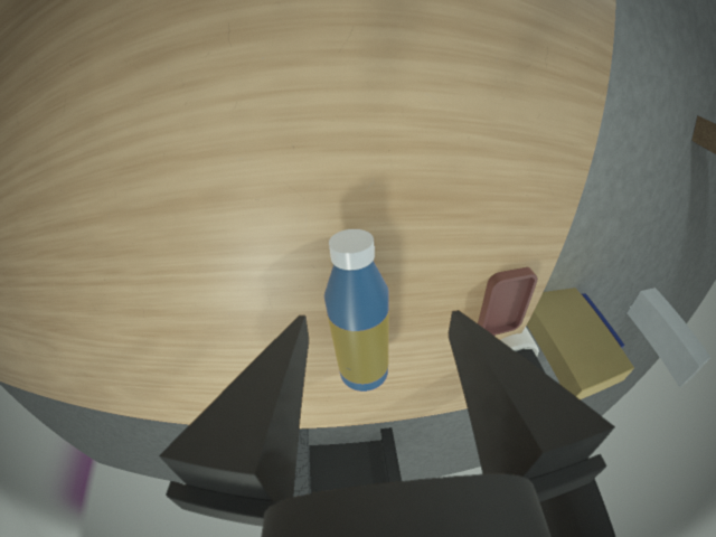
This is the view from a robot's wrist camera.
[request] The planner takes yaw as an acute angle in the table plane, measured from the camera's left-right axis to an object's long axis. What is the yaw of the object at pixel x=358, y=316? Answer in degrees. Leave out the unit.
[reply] 86
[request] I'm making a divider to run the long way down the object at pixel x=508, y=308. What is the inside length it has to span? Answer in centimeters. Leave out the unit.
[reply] 8
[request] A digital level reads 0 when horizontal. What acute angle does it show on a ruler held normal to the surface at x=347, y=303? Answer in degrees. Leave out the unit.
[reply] 60
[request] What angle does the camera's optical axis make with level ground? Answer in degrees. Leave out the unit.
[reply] 52
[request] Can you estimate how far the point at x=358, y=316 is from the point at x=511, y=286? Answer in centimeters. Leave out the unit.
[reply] 17
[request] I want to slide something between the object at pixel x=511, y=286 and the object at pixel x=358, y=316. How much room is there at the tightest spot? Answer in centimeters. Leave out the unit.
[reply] 10
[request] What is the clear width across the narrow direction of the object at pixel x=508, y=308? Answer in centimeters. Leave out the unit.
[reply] 5
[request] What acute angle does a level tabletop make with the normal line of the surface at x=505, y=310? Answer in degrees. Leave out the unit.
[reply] 90
